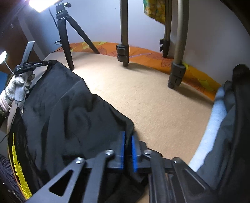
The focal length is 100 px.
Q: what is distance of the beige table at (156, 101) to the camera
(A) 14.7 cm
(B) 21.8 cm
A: A
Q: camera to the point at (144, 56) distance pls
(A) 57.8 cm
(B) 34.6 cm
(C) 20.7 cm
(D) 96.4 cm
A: C
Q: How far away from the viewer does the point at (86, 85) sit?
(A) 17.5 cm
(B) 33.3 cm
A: A
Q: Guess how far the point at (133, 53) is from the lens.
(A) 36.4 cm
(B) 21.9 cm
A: B
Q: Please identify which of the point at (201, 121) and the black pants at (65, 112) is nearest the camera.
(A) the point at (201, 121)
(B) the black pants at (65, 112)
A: A
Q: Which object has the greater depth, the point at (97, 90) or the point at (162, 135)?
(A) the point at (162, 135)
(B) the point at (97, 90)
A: B
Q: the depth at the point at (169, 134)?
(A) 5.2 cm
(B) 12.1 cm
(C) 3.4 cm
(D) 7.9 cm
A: B
